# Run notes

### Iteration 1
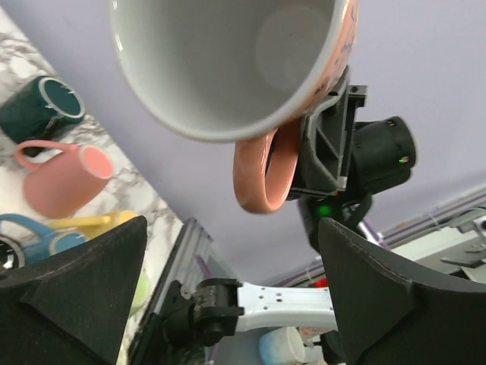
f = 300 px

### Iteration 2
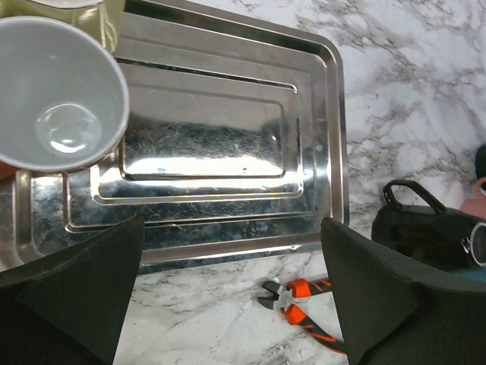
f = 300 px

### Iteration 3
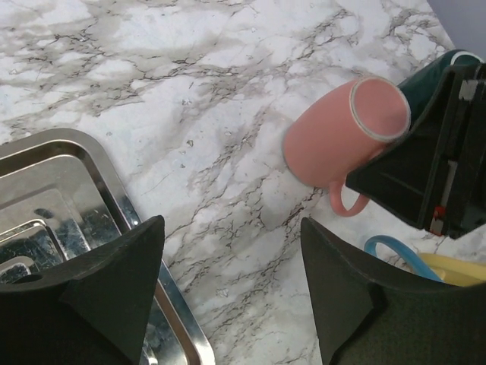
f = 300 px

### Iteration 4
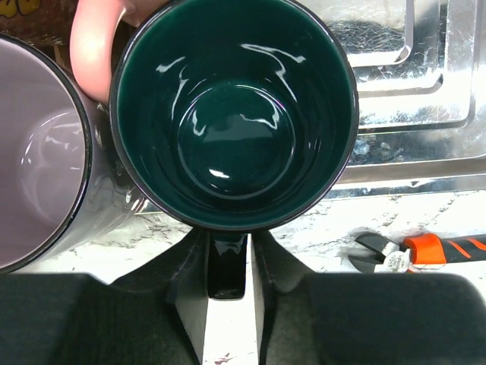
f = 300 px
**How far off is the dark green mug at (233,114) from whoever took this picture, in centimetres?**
14.6 cm

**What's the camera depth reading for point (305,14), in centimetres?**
10.3 cm

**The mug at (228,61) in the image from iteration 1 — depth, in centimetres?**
13.8 cm

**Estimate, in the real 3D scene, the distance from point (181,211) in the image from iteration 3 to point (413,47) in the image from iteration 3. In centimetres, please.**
41.2 cm

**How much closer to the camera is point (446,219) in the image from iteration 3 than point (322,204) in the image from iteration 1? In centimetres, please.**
14.9 cm

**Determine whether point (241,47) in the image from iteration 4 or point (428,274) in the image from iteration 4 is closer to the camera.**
Point (428,274) in the image from iteration 4

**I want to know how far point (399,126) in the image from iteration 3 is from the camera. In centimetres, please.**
23.4 cm

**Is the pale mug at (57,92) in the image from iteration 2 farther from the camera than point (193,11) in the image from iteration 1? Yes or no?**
Yes

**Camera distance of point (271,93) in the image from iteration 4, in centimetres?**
14.3 cm

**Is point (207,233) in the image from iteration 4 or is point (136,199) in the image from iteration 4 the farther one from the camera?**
Point (136,199) in the image from iteration 4

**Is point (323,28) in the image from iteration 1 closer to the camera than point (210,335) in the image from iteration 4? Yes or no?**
Yes

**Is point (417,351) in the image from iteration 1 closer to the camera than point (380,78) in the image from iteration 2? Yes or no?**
Yes

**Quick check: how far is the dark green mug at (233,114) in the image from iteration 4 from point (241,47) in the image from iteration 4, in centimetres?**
3.1 cm

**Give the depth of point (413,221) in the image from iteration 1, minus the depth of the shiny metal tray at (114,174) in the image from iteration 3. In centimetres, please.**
46.5 cm

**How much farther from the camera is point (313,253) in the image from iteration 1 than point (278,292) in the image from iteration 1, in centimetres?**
32.9 cm

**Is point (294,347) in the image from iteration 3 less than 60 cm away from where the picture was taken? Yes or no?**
Yes

